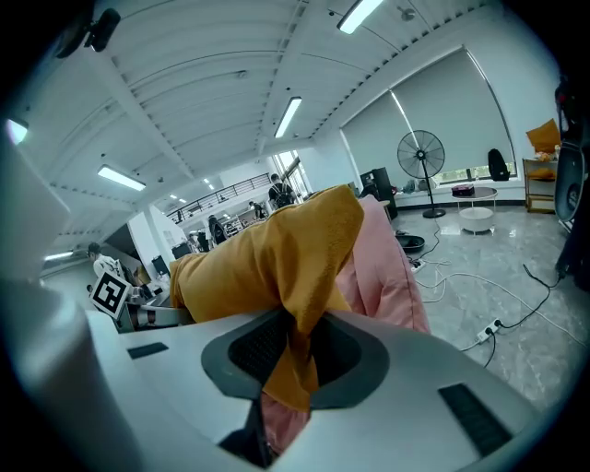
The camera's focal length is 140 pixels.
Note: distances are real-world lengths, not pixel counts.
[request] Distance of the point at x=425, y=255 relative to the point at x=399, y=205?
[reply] 2.12 m
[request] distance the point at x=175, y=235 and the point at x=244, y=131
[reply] 5.14 m
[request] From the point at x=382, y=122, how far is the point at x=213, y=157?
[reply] 4.08 m
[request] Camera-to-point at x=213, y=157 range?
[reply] 2.89 m
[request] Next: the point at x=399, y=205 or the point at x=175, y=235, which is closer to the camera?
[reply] the point at x=399, y=205
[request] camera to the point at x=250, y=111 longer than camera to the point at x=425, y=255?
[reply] yep
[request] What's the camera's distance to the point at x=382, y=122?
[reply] 2.27 m
